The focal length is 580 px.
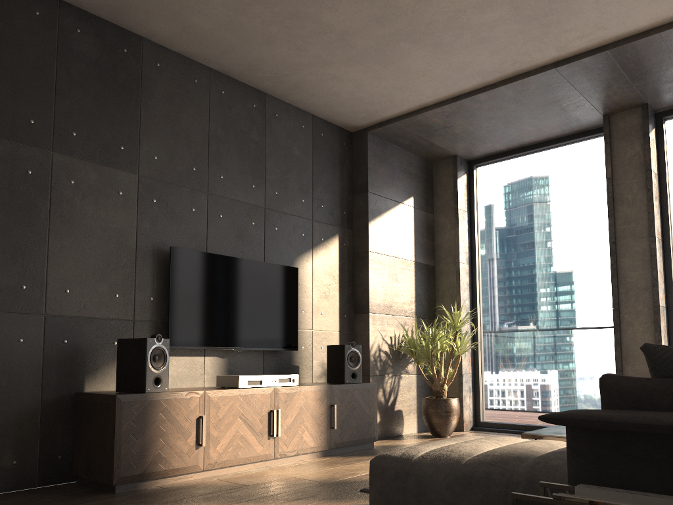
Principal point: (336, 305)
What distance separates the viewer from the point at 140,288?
4.01m

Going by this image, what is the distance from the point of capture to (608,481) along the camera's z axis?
69.7 inches

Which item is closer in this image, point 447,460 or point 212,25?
point 447,460

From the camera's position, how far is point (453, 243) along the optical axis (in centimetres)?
640

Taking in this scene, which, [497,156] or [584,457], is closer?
[584,457]

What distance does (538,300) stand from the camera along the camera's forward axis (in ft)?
19.6

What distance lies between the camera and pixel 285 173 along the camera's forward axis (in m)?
5.13

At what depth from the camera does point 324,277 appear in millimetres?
5430

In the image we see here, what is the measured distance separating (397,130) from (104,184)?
299cm

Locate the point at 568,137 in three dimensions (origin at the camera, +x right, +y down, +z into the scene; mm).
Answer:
(2342, -1699, 5851)

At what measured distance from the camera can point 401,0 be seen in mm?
3759

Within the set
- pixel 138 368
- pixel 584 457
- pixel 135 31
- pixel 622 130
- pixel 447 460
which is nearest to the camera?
pixel 584 457

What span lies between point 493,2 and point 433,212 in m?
2.95

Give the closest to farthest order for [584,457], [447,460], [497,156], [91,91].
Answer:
[584,457] → [447,460] → [91,91] → [497,156]

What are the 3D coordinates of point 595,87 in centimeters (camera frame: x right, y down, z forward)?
(216, -182, 484)

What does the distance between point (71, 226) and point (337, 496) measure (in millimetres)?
2340

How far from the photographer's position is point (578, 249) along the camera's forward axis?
575 centimetres

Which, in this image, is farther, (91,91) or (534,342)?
(534,342)

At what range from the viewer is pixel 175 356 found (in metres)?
4.17

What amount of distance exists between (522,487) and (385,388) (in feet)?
12.1

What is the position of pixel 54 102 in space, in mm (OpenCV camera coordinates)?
(-1772, -1275, 3651)

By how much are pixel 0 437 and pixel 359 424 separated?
8.62 ft

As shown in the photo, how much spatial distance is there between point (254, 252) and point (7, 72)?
82.2 inches
